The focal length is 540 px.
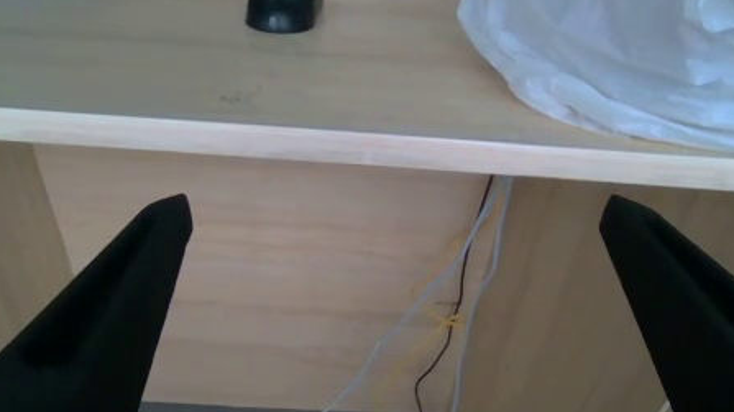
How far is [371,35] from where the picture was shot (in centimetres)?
39.4

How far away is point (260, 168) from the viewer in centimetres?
80.7

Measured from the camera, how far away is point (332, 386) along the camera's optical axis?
109.5cm

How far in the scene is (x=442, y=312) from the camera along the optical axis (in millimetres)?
940

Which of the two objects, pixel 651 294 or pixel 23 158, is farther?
pixel 23 158

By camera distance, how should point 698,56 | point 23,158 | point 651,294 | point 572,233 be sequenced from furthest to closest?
point 23,158
point 572,233
point 698,56
point 651,294

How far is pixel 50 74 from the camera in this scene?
11.95 inches

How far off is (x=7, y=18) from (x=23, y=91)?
13.2cm

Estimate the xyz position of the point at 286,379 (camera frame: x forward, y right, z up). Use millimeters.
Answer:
(1090, -170, -364)

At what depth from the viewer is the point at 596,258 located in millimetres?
541

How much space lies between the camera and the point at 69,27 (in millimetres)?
369

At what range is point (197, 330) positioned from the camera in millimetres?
1012

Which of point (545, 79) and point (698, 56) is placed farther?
point (545, 79)

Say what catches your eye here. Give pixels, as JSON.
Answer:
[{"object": "bag", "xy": [690, 27]}]

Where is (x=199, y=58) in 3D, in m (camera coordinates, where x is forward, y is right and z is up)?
(0.336, -0.106, 0.092)

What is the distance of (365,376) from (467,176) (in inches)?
19.12

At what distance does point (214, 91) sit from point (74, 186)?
24.93 inches

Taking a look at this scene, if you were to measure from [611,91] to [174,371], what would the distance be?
1049 millimetres
